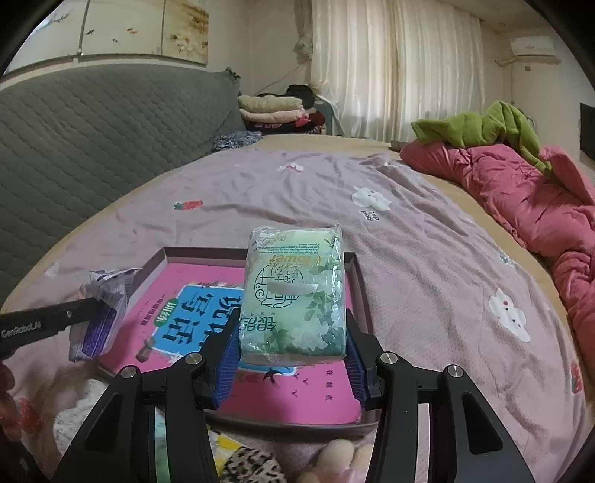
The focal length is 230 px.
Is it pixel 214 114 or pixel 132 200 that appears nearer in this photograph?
pixel 132 200

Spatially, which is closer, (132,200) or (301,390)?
(301,390)

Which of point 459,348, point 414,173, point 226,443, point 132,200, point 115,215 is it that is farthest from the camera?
point 414,173

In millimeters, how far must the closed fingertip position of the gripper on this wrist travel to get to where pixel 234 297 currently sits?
168

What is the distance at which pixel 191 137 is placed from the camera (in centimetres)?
99.4

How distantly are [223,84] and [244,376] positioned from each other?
1746 millimetres

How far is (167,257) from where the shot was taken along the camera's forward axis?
0.339 metres

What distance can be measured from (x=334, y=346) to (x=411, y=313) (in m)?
0.196

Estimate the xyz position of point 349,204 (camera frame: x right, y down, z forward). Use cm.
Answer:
(11.9, -10.8, 47.5)

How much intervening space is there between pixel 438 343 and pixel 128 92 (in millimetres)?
1136

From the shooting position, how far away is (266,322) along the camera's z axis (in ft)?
0.332

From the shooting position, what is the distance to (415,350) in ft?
0.655

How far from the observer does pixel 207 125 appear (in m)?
1.112

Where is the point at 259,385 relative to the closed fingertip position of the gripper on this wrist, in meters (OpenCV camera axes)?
(-0.032, 0.080, 0.050)

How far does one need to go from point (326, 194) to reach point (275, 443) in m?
0.485

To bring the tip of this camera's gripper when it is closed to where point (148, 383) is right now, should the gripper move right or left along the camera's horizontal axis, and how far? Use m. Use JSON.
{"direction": "left", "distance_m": 0.053}

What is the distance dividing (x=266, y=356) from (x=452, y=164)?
0.934 meters

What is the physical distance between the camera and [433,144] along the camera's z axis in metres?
0.723

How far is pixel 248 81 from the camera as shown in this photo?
202.2cm

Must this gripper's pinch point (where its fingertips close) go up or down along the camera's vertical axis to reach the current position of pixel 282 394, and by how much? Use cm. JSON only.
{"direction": "down", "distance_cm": 8.4}

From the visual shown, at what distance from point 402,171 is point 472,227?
11.27 inches

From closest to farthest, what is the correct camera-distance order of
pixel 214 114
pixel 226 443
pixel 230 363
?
pixel 230 363 < pixel 226 443 < pixel 214 114

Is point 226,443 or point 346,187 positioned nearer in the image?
point 226,443

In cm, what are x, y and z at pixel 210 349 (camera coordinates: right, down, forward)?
(-3.3, 3.7, 8.0)

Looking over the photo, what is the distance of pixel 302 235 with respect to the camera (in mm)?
125

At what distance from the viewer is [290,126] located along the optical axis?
1.596 meters

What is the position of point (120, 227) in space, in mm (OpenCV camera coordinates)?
(-407, -65, 426)
